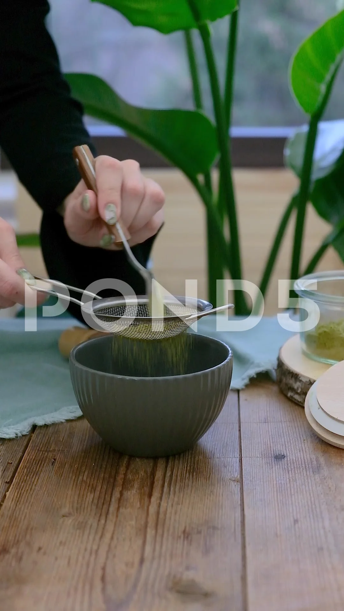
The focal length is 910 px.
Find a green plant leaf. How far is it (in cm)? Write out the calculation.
Pixel: (152, 124)
Endpoints: (66, 77), (215, 156)
Apparent span = sqrt((215 - 66)^2 + (156 - 77)^2) = 169 px
True span ≈ 19.6 cm
Depth = focal length * true span / apparent span = 910 * 19.6 / 169 = 105.5 cm
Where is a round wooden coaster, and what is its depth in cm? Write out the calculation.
Pixel: (297, 371)
Endpoints: (292, 336), (302, 405)
Apparent span = sqrt((302 - 292)^2 + (405 - 336)^2) = 70 px
True span ≈ 6.1 cm
Depth = focal length * true span / apparent span = 910 * 6.1 / 70 = 79.3 cm
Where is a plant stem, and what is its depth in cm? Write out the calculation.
Pixel: (225, 154)
Endpoints: (193, 0), (244, 313)
Apparent span = sqrt((244 - 193)^2 + (313 - 0)^2) = 317 px
True span ≈ 37.2 cm
Depth = focal length * true span / apparent span = 910 * 37.2 / 317 = 106.8 cm
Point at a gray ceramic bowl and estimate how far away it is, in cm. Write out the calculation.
Pixel: (150, 397)
Endpoints: (76, 396), (226, 395)
Apparent span = sqrt((226 - 76)^2 + (396 - 395)^2) = 150 px
True span ≈ 11.0 cm
Depth = focal length * true span / apparent span = 910 * 11.0 / 150 = 66.7 cm
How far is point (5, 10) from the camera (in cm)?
89.6
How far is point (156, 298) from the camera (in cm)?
71.5
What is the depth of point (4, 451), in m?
0.696
